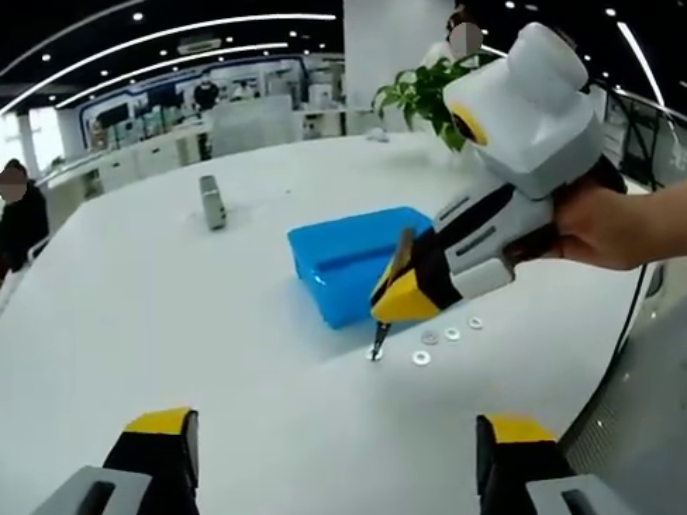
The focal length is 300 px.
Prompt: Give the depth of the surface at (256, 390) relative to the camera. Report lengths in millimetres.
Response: 219 millimeters

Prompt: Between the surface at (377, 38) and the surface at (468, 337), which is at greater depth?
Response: the surface at (377, 38)

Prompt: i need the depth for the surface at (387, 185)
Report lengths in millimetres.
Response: 621 millimeters

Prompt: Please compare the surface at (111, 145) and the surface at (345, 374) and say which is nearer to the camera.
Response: the surface at (345, 374)

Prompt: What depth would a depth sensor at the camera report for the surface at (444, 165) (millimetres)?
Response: 763 millimeters

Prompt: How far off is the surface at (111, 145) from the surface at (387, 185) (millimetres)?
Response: 4291 millimeters

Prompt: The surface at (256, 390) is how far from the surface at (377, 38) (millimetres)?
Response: 3049 millimeters

